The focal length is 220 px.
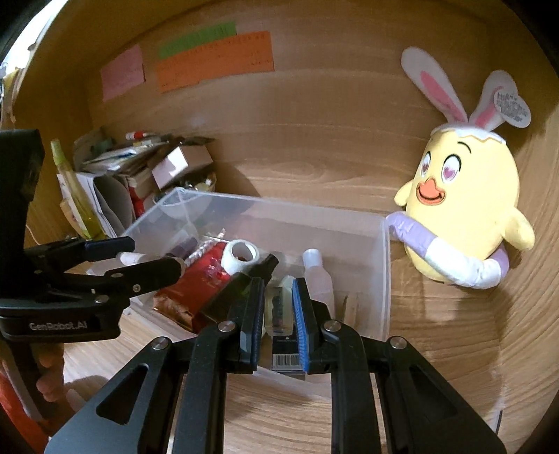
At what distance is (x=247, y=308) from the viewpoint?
88 mm

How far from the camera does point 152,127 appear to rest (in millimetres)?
321

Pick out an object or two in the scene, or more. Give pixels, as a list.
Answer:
- yellow-green bottle (73, 189)
- small clear bottle (278, 307)
- clear plastic bin (384, 272)

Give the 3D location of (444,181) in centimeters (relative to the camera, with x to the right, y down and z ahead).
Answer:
(15.8, -4.7, 15.3)

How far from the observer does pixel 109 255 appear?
158mm

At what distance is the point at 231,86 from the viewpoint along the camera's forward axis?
10.01 inches

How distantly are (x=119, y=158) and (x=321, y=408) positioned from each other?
384 mm

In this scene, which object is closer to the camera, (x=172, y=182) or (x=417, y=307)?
(x=417, y=307)

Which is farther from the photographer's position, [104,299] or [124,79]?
[124,79]

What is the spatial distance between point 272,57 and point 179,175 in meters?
0.21

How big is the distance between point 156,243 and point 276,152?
21.1 centimetres

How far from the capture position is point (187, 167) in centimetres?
27.8

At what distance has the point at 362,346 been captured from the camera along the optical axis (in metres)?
0.06

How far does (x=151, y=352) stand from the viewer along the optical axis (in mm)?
57

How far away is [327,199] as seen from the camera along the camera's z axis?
33.2cm

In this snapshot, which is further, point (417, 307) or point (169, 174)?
point (169, 174)

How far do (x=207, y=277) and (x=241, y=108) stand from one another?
0.24m

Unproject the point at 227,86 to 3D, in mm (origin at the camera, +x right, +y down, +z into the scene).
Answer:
(-70, -210, 255)
